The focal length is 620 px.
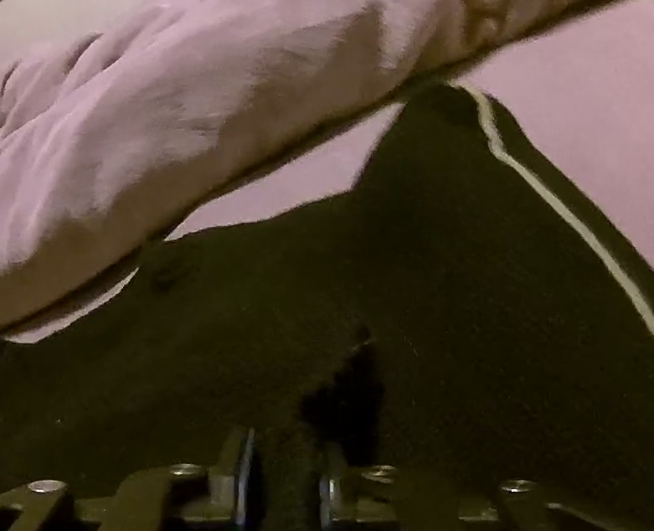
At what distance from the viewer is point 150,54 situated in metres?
0.428

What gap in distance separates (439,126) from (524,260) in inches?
2.88

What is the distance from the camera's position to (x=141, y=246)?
17.30 inches

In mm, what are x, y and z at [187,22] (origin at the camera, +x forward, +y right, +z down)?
(435, -100, -181)

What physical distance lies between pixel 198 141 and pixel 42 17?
1.961 m

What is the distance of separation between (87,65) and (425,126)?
693mm

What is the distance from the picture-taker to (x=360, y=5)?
1.324 ft

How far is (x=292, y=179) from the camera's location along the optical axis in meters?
0.395

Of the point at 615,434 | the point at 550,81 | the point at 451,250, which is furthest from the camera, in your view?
the point at 550,81

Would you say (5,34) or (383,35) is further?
(5,34)

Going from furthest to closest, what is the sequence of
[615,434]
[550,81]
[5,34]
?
[5,34]
[550,81]
[615,434]

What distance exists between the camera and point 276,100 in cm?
41.4

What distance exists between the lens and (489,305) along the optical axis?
0.514ft

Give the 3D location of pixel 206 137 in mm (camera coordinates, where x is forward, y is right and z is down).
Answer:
(414, -80, -87)

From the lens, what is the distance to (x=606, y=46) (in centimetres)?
34.4

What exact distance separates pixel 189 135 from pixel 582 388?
34.2cm

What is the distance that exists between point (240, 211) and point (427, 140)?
0.206m

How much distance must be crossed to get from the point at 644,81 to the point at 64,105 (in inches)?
15.96

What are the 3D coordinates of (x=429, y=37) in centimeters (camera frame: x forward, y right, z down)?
(41.6, 7.3, -15.9)

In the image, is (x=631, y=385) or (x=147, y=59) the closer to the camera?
(x=631, y=385)

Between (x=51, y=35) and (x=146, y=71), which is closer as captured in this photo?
(x=146, y=71)

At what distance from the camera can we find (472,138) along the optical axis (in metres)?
0.201

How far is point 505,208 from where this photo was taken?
6.82 inches
